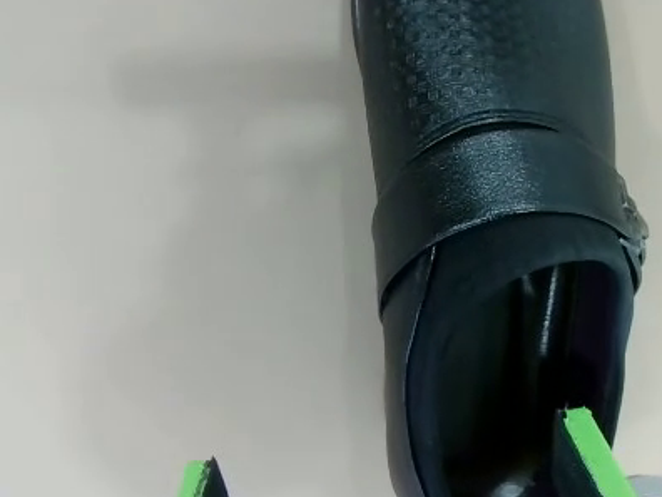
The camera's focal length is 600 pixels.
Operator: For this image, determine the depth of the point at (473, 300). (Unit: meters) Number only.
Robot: 0.136
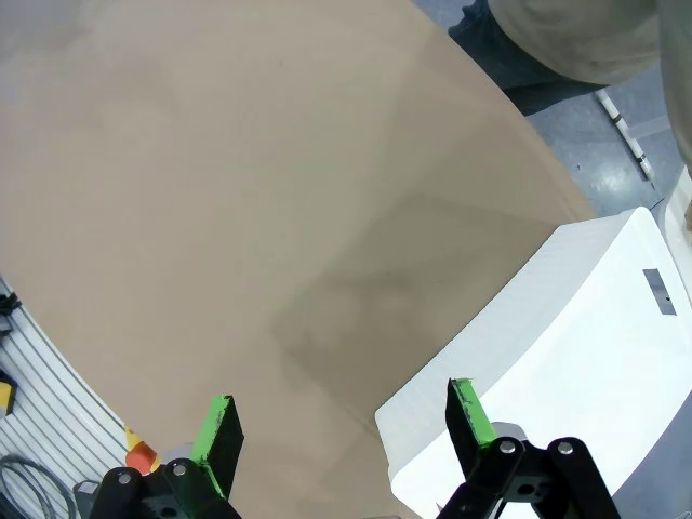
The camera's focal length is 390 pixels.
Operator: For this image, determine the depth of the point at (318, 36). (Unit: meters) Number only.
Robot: 0.377
